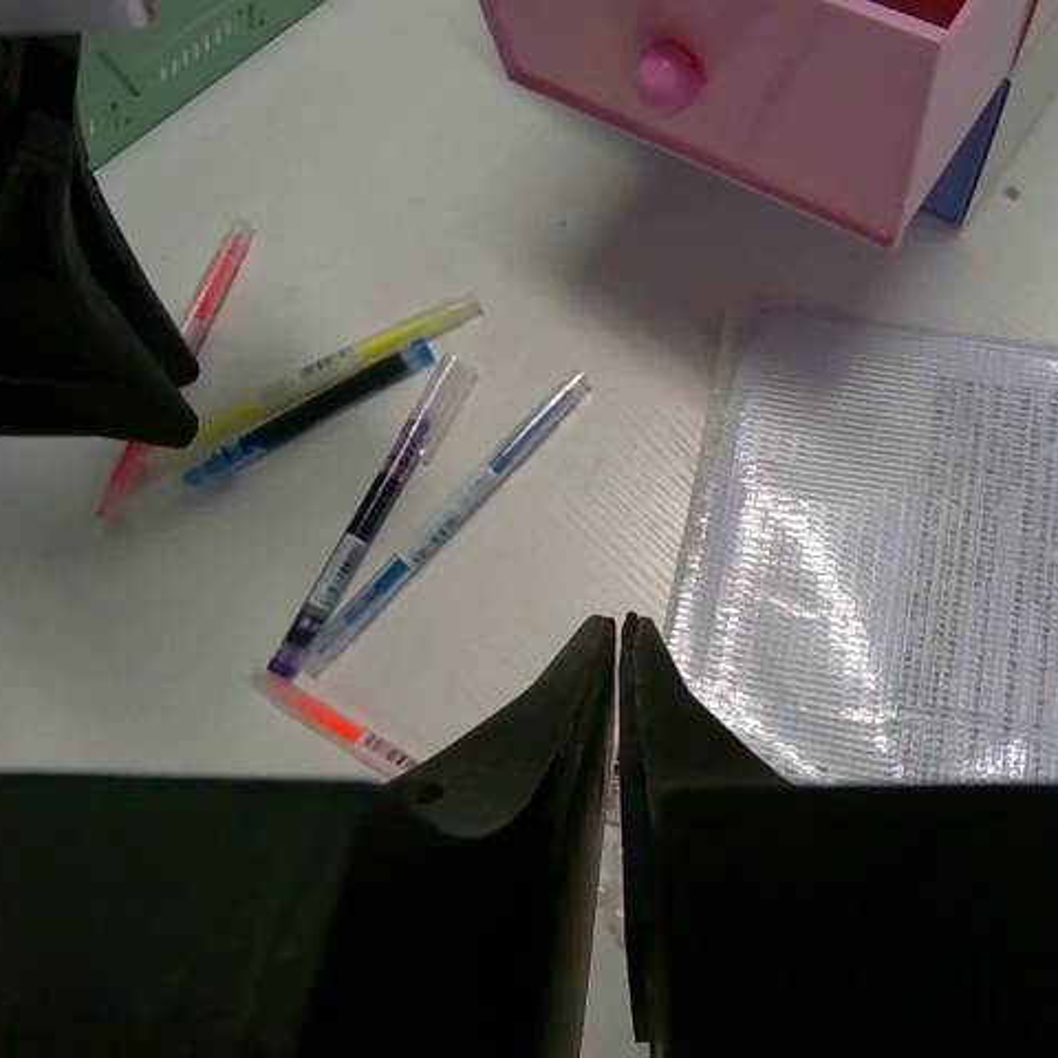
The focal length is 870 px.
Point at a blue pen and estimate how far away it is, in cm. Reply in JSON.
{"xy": [558, 406], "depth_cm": 34.1}
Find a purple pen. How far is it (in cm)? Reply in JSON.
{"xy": [437, 408], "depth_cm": 34.9}
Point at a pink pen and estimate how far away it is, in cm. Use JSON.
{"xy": [221, 274], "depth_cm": 38.0}
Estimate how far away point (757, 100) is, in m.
0.23
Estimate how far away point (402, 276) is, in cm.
37.3
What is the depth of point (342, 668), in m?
0.32
